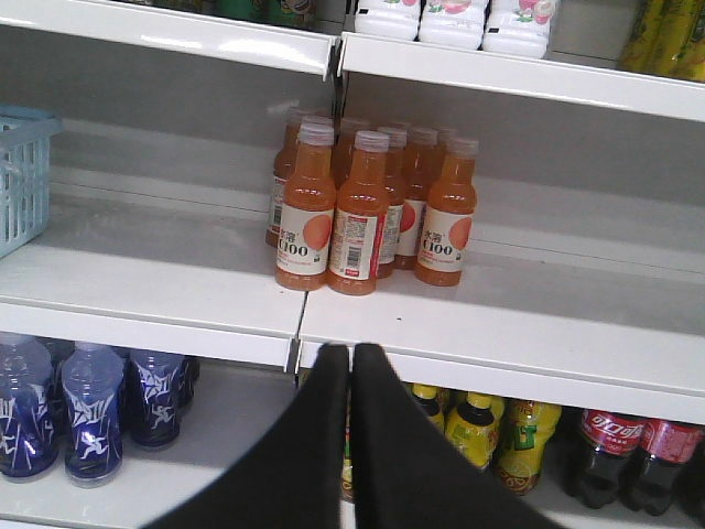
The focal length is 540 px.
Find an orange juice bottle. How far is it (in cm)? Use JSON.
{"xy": [364, 201], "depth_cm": 63.8}
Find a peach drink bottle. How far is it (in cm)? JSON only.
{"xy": [310, 190], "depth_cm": 63.0}
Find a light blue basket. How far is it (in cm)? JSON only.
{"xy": [25, 127], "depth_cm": 60.8}
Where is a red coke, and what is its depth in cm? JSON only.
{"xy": [666, 445], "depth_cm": 75.5}
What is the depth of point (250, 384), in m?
0.96
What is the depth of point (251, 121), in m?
0.83
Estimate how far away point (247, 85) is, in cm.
81.2
